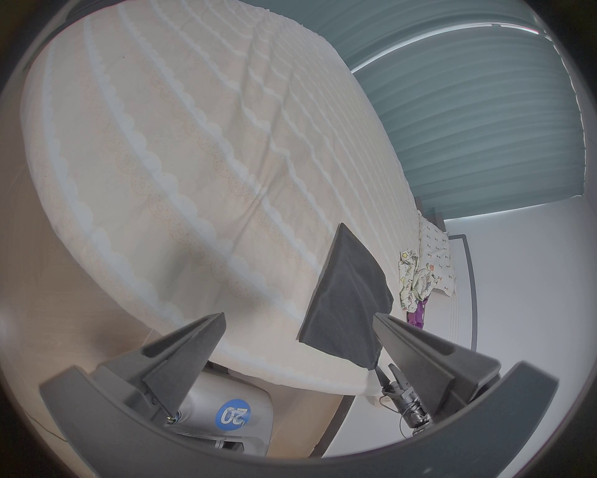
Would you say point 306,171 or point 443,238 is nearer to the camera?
point 306,171

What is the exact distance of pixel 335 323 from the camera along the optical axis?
235mm

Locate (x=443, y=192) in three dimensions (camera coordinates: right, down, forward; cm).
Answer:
(155.2, -49.5, 131.2)

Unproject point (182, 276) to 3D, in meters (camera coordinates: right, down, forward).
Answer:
(-0.100, 0.033, 0.120)

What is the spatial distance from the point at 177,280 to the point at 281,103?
1.005 feet

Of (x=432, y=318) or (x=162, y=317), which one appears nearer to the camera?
(x=162, y=317)

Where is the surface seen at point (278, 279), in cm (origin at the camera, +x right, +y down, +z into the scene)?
(-2.3, 4.9, 18.9)

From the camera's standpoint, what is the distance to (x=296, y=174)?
0.772 ft

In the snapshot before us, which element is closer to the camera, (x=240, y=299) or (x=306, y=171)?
(x=240, y=299)

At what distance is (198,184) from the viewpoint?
5.43 inches

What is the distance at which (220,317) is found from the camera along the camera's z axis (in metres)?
0.09

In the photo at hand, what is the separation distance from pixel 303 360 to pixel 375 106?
68.12 inches

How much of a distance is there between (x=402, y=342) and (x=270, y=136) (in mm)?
261

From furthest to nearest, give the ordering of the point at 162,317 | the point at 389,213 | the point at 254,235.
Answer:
the point at 389,213 > the point at 254,235 > the point at 162,317

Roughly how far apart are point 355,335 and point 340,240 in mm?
185

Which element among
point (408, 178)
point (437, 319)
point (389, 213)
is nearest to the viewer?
point (389, 213)

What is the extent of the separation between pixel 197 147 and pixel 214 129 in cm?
3.3

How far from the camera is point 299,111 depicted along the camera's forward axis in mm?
265

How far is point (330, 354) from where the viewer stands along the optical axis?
232 mm

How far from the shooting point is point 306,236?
0.23 meters

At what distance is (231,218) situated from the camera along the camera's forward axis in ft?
0.52

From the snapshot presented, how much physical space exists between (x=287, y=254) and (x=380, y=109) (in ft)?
5.31

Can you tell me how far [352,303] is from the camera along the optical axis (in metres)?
0.27
